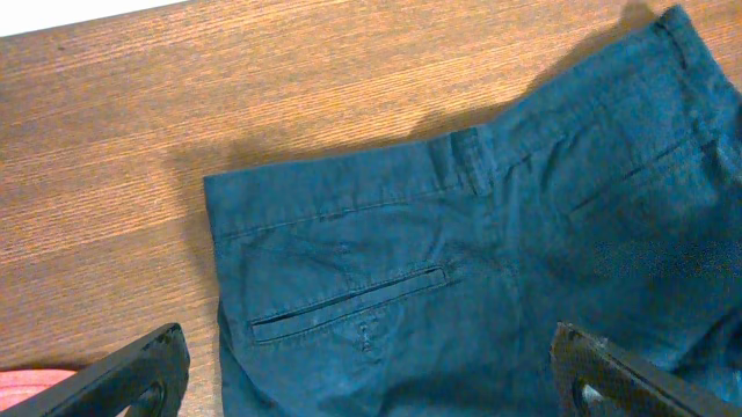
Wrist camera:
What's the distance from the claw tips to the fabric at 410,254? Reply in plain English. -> From the end effector fingertips to the fabric at 410,254 it is 7.3 in.
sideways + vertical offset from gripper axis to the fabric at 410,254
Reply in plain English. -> To center the fabric at 410,254 on the tool axis, the gripper moves 1.1 in to the right and 3.2 in down.
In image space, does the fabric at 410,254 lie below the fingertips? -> No.
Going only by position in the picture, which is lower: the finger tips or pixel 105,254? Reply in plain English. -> In the picture, the finger tips appear lower than pixel 105,254.
